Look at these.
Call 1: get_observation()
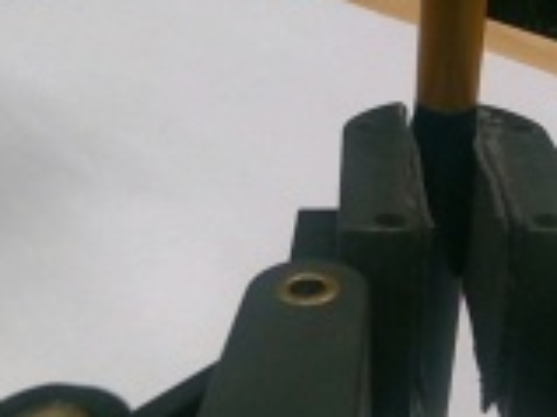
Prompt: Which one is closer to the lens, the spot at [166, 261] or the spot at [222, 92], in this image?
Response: Of the spot at [166, 261] and the spot at [222, 92], the shallower in depth is the spot at [166, 261].

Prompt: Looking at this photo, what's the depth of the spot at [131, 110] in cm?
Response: The spot at [131, 110] has a depth from the camera of 40.8 centimeters.

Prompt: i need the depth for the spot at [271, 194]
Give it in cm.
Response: Seen from the camera, the spot at [271, 194] lies at a depth of 33.9 centimeters.

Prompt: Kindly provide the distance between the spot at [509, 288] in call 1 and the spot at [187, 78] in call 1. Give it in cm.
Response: The segment joining the spot at [509, 288] in call 1 and the spot at [187, 78] in call 1 has a length of 37.8 centimeters.

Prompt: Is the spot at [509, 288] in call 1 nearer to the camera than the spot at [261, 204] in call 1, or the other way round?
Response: From the camera's viewpoint, the closer of the spot at [261, 204] in call 1 and the spot at [509, 288] in call 1 is the spot at [509, 288] in call 1.

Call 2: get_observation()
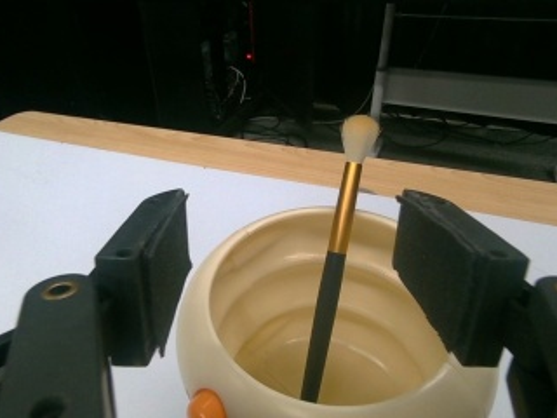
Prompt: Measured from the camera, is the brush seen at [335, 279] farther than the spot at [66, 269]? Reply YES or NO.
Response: NO

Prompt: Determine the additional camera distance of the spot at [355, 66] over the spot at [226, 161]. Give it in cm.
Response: Relative to the spot at [226, 161], the spot at [355, 66] is further back by 119.9 centimeters.

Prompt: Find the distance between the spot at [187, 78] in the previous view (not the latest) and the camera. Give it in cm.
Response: The camera's distance to the spot at [187, 78] in the previous view (not the latest) comes out to 43.8 centimeters.

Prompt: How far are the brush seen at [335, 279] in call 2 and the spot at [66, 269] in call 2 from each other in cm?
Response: From the brush seen at [335, 279] in call 2 to the spot at [66, 269] in call 2 it is 22.3 centimeters.

